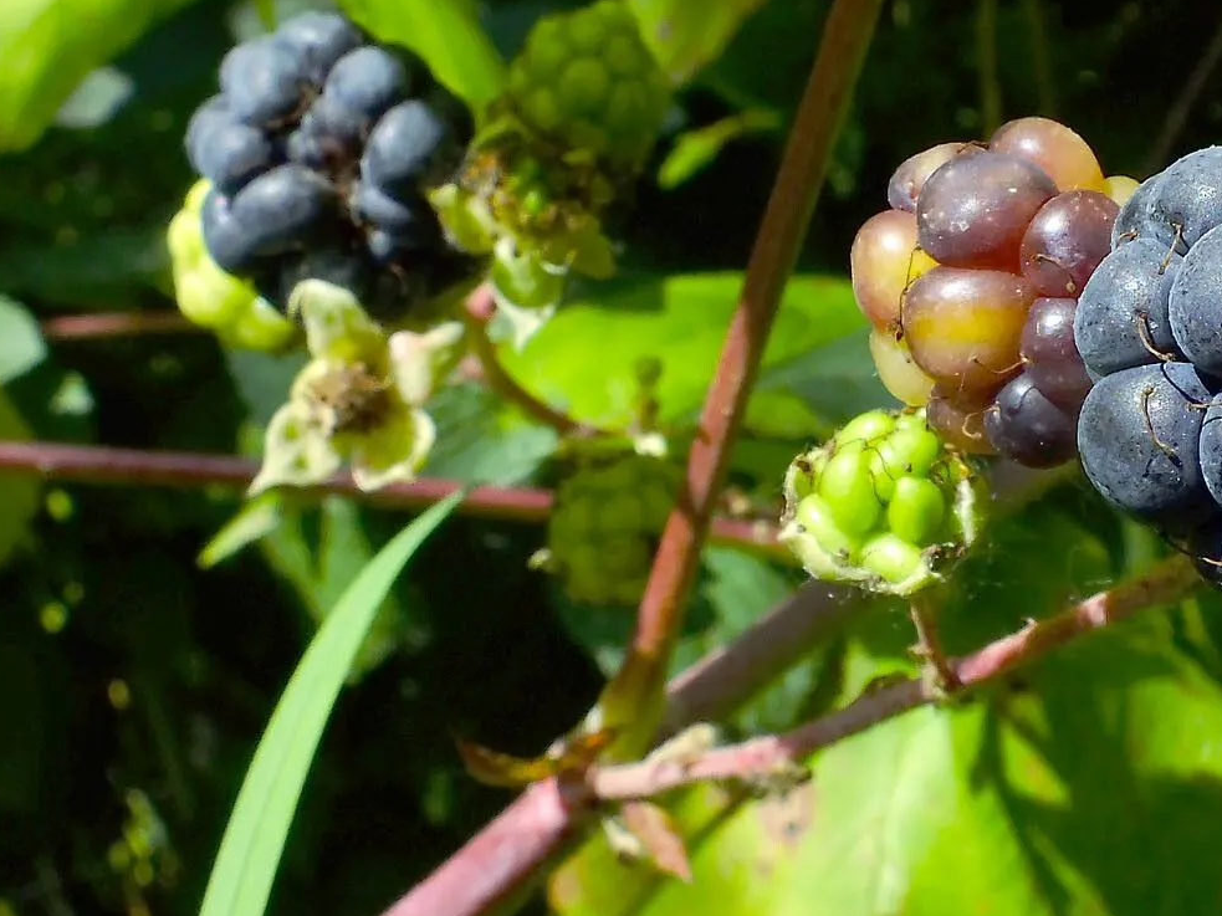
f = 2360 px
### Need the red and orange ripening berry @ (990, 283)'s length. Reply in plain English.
The estimate for the length of the red and orange ripening berry @ (990, 283) is 0.013 meters.

